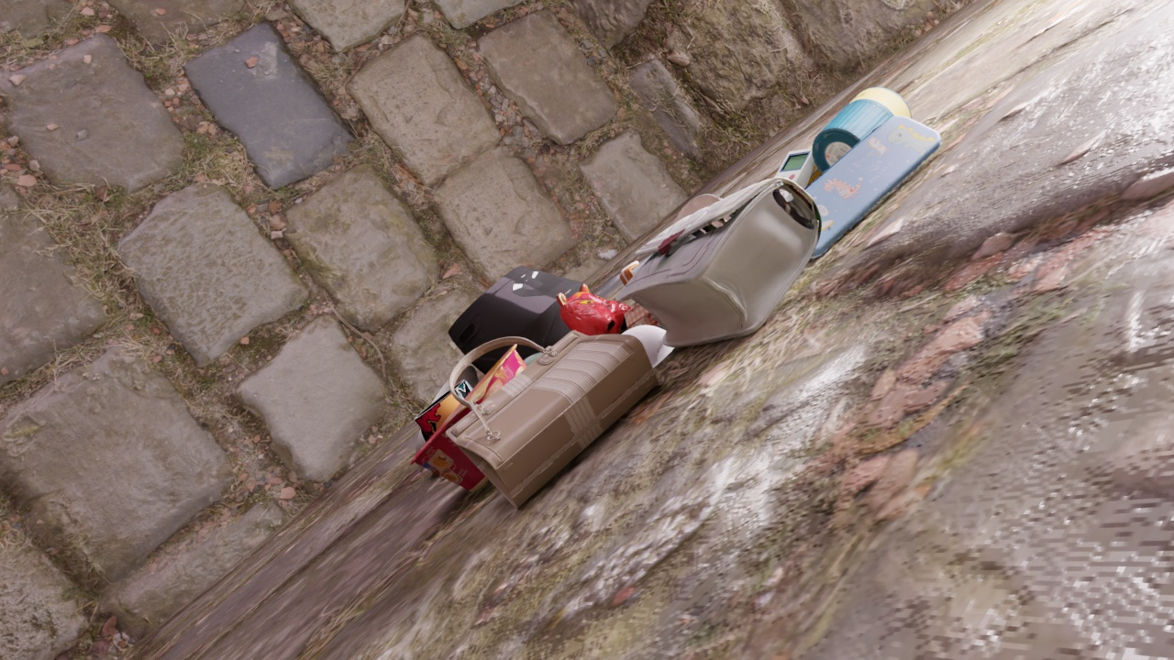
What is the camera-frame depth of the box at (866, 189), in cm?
86.8
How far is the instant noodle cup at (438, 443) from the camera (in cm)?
94.7
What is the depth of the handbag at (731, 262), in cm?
80.8
